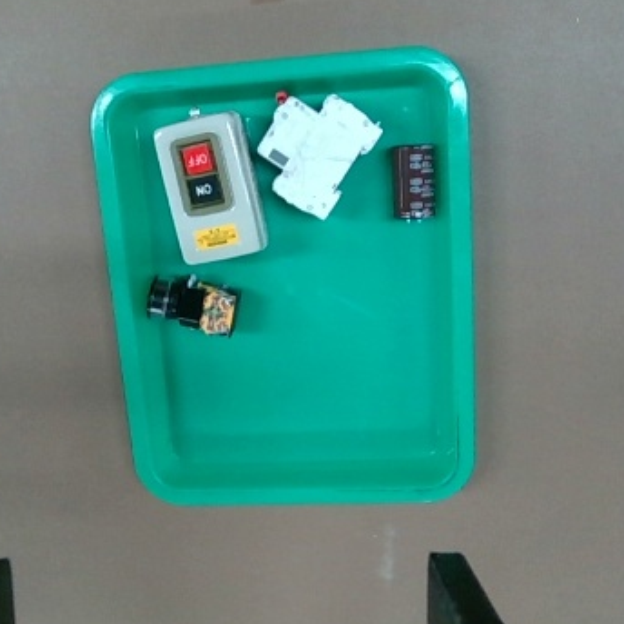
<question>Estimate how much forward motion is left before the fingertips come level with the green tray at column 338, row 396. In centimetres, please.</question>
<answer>approximately 38.5 centimetres</answer>
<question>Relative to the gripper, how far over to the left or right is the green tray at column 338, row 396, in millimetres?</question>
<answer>right by 64 millimetres</answer>
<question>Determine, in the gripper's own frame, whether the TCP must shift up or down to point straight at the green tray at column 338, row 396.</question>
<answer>down</answer>
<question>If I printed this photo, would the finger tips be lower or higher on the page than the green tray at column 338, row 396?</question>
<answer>lower</answer>
